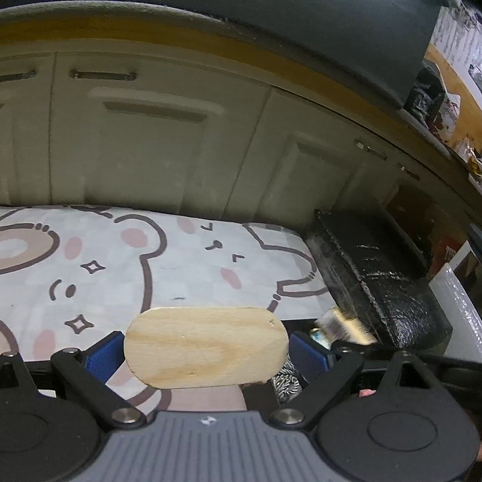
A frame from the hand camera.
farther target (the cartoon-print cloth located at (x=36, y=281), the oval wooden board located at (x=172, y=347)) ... The cartoon-print cloth
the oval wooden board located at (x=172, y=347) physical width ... 0.04 m
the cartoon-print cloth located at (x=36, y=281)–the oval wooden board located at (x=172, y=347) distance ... 0.32 m
